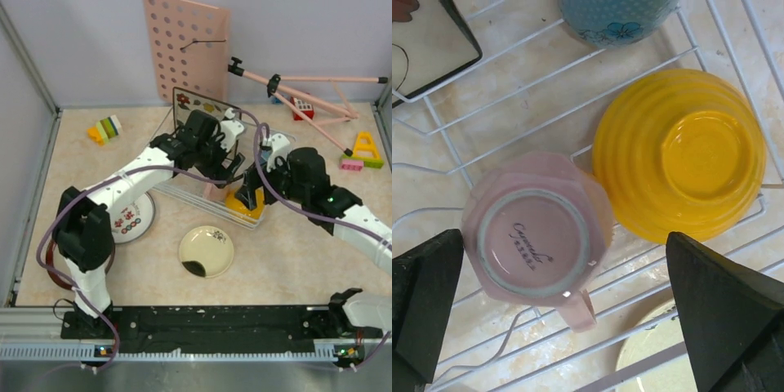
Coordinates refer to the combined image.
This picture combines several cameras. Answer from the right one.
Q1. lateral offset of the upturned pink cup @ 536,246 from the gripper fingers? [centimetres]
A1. It's 1.0 cm left.

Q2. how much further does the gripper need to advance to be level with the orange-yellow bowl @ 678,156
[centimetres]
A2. About 7.2 cm, forward only.

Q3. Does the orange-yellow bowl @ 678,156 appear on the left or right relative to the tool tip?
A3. Right for the orange-yellow bowl @ 678,156.

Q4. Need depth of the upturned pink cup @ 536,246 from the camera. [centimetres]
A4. About 14.4 cm.

